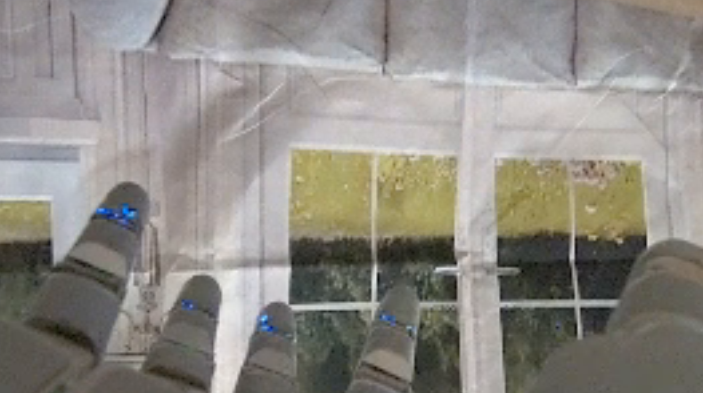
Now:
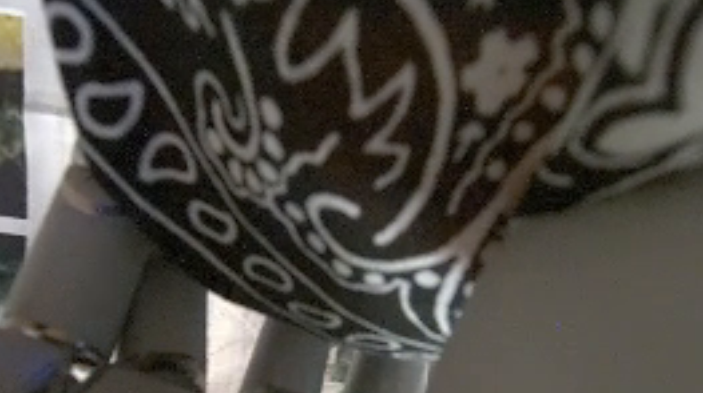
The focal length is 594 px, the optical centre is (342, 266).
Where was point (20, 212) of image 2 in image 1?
hidden
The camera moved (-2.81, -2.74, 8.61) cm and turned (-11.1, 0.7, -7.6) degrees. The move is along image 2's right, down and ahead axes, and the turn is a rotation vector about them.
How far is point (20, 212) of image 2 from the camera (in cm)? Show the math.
Match in image 1: hidden, so can't triangulate
Estimated depth ≈ 40.3 cm
